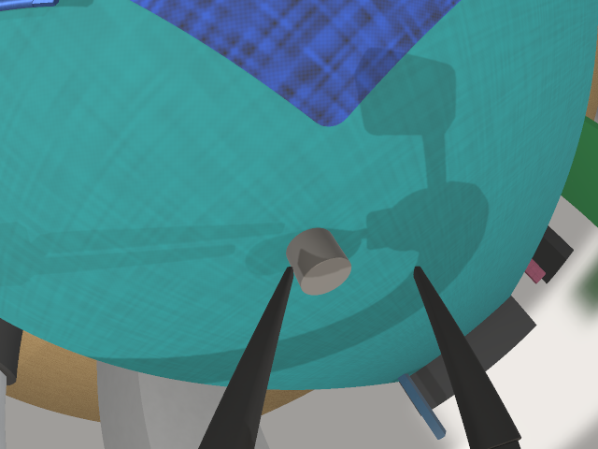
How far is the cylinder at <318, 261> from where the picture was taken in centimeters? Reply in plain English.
The depth is 14.5cm.
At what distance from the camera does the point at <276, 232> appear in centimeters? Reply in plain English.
The camera is 15.6cm from the point at <276, 232>.
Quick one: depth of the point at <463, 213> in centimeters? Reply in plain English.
Around 22.8cm.
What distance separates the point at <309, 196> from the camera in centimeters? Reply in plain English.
The camera is 14.8cm from the point at <309, 196>.
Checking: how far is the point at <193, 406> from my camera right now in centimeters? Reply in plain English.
93.2cm or so.
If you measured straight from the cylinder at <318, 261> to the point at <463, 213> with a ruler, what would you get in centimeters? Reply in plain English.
It comes to 17.5cm.
